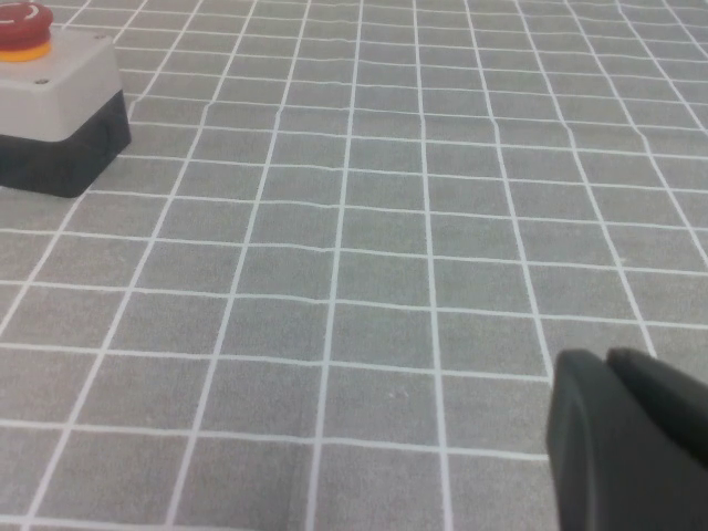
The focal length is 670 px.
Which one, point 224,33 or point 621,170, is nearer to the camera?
point 621,170

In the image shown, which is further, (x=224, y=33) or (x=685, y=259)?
(x=224, y=33)

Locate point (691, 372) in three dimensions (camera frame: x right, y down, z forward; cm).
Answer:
(14.9, 4.3, 29.0)

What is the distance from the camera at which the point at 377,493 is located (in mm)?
241

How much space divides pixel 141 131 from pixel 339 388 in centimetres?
24.1

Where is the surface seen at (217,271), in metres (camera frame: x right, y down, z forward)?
(-0.063, -0.001, 0.329)

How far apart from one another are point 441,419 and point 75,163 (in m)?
0.24

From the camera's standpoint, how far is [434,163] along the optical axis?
1.347ft

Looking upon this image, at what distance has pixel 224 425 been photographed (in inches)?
10.27

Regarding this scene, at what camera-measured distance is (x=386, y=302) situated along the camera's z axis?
1.037ft

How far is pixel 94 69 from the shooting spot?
36.2cm

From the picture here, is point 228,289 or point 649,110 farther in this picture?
point 649,110

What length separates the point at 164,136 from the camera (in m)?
0.42

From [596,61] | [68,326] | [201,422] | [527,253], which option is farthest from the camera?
[596,61]

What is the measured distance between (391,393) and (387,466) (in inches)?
1.35

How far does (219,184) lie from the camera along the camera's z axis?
15.19 inches

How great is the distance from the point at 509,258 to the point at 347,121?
6.36 inches

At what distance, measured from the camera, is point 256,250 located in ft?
1.12

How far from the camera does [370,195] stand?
38.2 centimetres

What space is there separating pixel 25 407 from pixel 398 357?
0.15m

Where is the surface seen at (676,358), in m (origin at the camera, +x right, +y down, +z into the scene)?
(0.145, 0.038, 0.296)

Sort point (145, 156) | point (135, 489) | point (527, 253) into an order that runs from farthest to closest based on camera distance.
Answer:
point (145, 156), point (527, 253), point (135, 489)

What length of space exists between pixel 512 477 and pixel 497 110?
0.29 meters
